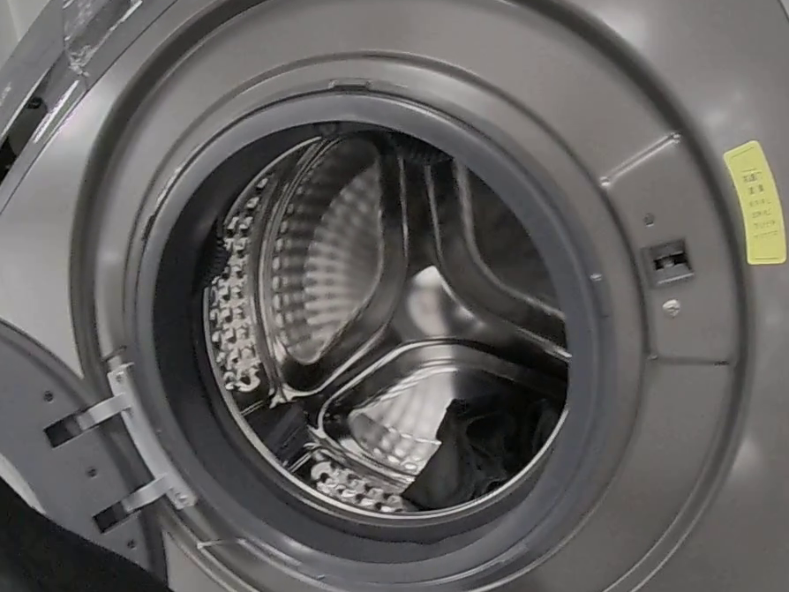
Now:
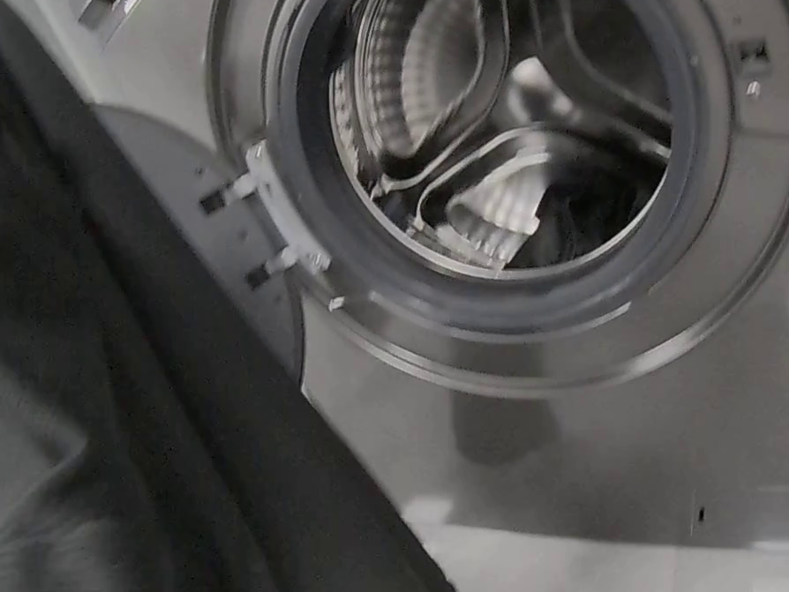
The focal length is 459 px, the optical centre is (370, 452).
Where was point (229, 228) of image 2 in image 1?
[77, 461]
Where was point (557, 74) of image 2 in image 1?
[455, 281]
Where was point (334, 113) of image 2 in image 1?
[214, 327]
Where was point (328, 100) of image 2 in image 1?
[202, 315]
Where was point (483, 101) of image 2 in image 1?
[383, 309]
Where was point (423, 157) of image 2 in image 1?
[326, 365]
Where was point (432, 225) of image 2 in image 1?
[334, 438]
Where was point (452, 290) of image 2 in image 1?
[332, 535]
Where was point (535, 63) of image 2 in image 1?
[433, 270]
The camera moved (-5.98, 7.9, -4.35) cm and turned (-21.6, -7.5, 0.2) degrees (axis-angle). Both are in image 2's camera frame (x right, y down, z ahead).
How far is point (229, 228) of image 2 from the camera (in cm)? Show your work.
Match in image 1: (77, 461)
Lens distortion: too large to triangulate
Depth ~ 36.4 cm
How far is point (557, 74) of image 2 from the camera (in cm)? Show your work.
Match in image 1: (455, 281)
Lens distortion: too large to triangulate
Depth ~ 40.3 cm
